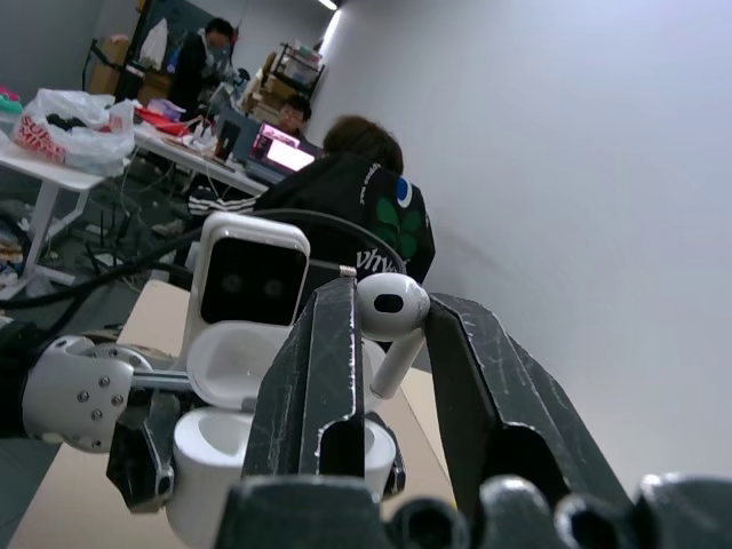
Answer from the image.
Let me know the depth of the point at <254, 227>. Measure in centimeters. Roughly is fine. 19 cm
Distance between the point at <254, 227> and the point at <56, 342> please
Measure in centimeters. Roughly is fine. 15 cm
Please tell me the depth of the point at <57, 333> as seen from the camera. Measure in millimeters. 273 mm
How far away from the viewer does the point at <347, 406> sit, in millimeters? 59 mm
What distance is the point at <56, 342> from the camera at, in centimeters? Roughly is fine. 25 cm
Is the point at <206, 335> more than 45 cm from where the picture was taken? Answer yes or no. no
